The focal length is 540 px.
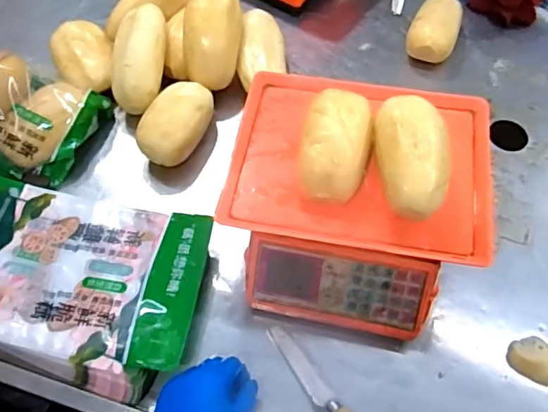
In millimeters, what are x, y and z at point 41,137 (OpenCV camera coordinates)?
(-321, -95, 750)

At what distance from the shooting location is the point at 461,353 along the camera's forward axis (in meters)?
0.650

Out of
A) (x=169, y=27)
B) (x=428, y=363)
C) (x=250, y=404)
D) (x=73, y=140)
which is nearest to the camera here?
(x=250, y=404)

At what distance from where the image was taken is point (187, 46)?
81.9 centimetres

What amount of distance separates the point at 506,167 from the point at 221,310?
46.4 cm

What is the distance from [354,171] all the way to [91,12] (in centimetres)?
66.1

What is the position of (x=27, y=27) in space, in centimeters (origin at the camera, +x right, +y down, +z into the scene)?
(-44.5, -32.1, 98.0)

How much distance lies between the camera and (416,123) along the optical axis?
581mm

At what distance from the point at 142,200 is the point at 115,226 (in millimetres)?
75

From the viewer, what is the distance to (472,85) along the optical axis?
2.898 ft

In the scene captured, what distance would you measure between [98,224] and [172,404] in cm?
26.3

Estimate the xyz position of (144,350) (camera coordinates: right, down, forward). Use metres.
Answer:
(-0.146, 0.162, 0.608)

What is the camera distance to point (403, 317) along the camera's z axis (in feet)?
2.047

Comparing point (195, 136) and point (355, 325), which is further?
point (195, 136)

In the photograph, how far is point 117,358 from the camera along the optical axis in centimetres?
60.7

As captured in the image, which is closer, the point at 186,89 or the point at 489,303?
the point at 489,303

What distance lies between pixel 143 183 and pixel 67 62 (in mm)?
234

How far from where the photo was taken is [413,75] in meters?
0.897

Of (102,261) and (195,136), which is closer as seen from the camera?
(102,261)

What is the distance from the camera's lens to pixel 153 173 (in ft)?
2.629

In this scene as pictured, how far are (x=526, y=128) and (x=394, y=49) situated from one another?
250mm

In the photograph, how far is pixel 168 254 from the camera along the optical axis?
0.678 metres

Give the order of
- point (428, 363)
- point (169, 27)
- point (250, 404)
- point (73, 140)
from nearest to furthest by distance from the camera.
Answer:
point (250, 404) → point (428, 363) → point (73, 140) → point (169, 27)
